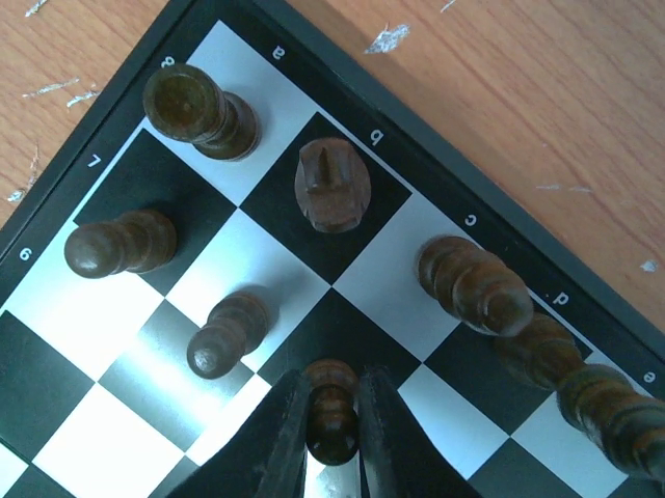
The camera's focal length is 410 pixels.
If I'm looking through this camera, how far away is the surface at (268, 350)? No need to be exact.

0.11 m

Does the surface at (292, 408) or the surface at (608, 216) sit farther from the camera?

the surface at (608, 216)

the depth at the surface at (589, 252)? No need to be exact.

0.12 m

Estimate how far from the lens the surface at (533, 429) is. No need to be exact.

0.11 m

